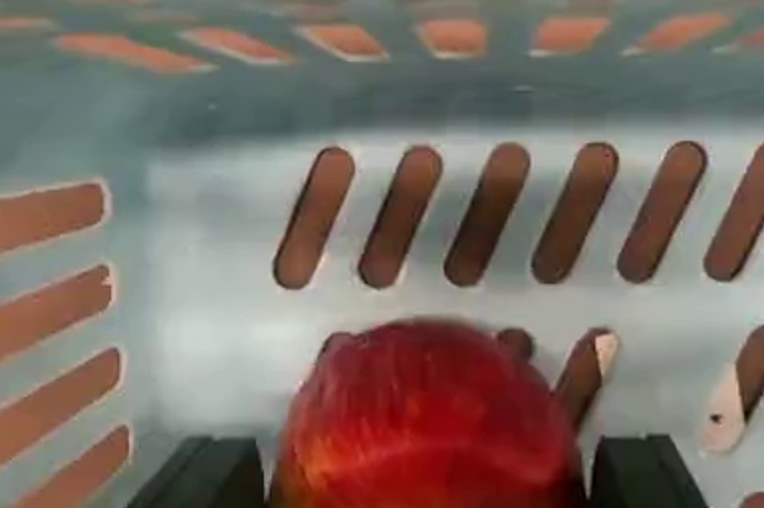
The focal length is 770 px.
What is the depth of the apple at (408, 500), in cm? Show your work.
Actual size ~ 5.6 cm
Opposite edges: (268, 500), (584, 500)
Apparent size = 584 - 268 = 316 px
Depth = focal length * actual size / apparent size = 770 * 5.6 / 316 = 13.6 cm
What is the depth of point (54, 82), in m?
0.15
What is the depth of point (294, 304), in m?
0.20
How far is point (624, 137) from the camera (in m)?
0.19
